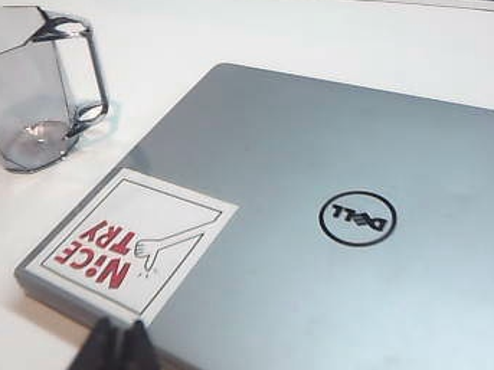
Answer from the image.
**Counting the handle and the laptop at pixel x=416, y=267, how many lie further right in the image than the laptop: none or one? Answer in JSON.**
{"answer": "none"}

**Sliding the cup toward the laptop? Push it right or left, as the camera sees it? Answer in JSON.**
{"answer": "right"}

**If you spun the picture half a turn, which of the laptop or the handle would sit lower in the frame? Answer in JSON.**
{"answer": "the handle"}

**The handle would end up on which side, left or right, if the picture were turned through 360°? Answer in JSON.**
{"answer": "left"}

